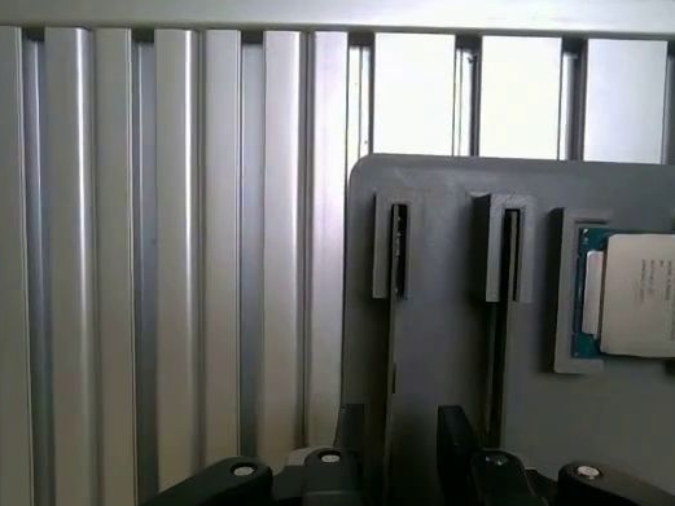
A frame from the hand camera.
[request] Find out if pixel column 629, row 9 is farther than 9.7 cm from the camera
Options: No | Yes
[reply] Yes
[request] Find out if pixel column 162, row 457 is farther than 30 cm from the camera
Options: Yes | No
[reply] No
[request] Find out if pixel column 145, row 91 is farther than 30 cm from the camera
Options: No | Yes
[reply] No
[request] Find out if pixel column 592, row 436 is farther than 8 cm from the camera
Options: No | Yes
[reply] Yes
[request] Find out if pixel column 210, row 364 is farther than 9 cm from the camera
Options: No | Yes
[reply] Yes
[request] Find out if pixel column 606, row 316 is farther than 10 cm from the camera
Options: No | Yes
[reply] Yes
